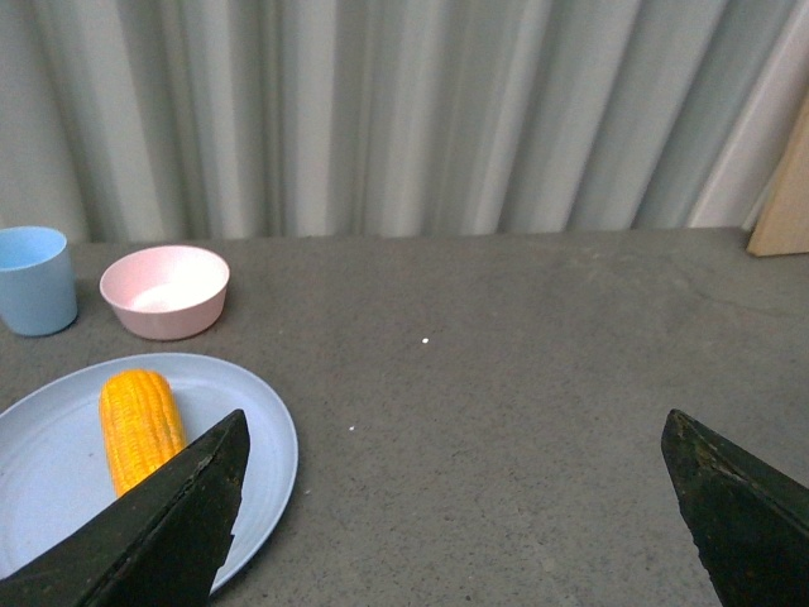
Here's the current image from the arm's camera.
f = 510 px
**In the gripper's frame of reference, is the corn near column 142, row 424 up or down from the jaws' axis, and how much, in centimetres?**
It's 17.0 cm down.

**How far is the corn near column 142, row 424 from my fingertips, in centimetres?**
I estimate 31.3 cm.

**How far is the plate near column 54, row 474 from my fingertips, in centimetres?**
I estimate 36.8 cm.

